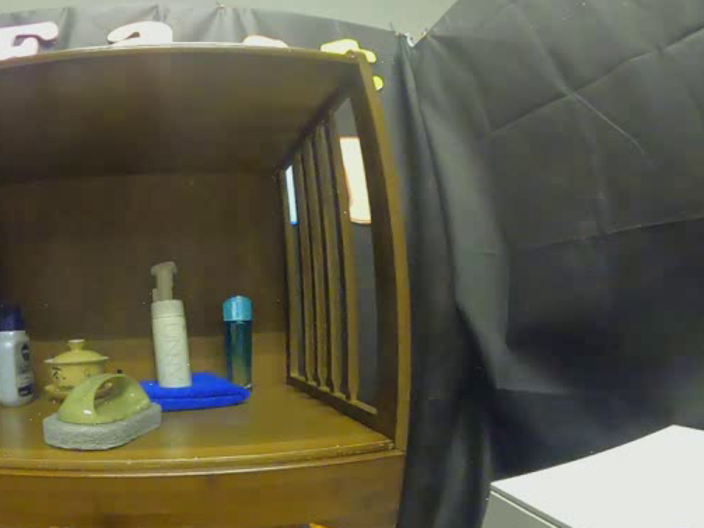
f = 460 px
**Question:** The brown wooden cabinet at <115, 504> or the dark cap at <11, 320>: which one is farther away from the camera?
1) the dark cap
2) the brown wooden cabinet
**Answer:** 1) the dark cap

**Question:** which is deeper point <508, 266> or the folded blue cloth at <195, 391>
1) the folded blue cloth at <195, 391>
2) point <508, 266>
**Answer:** 2) point <508, 266>

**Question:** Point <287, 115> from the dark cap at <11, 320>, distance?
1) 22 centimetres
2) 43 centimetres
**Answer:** 2) 43 centimetres

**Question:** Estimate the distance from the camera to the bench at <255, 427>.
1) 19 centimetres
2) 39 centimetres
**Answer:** 2) 39 centimetres

